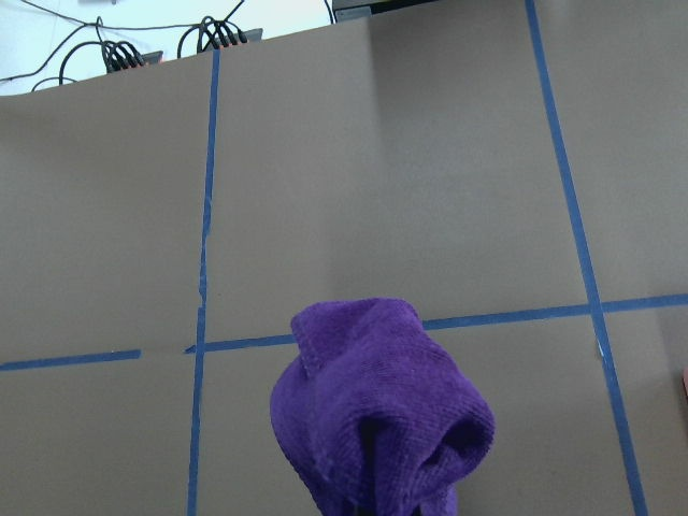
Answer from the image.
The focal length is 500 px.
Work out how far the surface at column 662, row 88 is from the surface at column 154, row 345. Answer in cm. 61.5
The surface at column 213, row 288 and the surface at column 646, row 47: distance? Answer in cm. 54.7
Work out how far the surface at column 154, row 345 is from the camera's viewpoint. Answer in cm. 55.4
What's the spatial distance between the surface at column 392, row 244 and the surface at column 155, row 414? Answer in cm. 31.1
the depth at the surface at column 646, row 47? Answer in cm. 54.1
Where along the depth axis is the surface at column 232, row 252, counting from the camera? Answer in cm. 57.2
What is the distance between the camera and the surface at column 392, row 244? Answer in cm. 53.3
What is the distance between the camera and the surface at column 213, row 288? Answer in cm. 56.2
